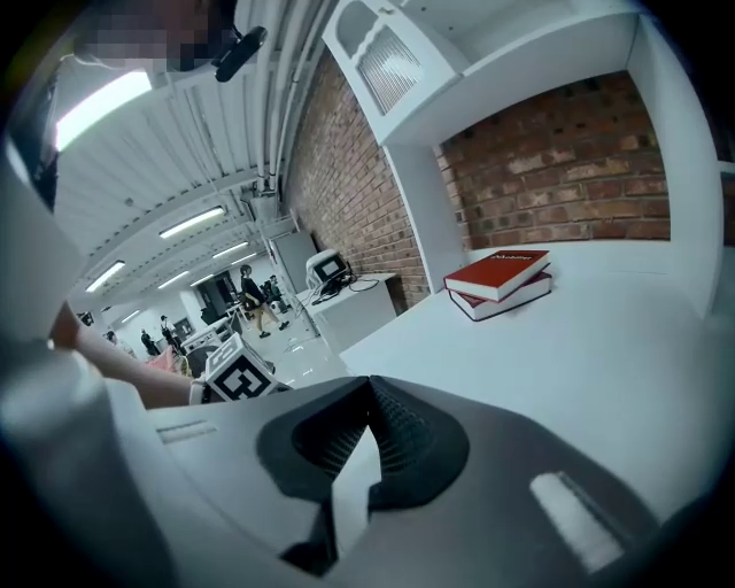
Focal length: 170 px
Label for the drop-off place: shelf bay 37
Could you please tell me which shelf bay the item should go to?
It should go to shelf bay 37.
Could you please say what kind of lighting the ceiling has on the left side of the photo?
The ceiling has long, bright white strip lights.
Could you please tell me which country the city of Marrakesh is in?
Morocco
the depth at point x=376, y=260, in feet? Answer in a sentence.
Along the camera's viewing axis, point x=376, y=260 is 4.4 feet out.
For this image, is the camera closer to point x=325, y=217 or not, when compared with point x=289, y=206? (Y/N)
Y
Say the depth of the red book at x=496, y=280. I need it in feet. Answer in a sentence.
Relative to the camera, the red book at x=496, y=280 sits at a depth of 1.0 feet.
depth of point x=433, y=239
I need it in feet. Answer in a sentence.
The photo places point x=433, y=239 at a depth of 1.8 feet.
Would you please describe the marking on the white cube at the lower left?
It has a black-and-white square pattern, like a printed tracking marker.
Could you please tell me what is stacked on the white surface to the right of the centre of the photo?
Those are books, stacked one on top of the other.
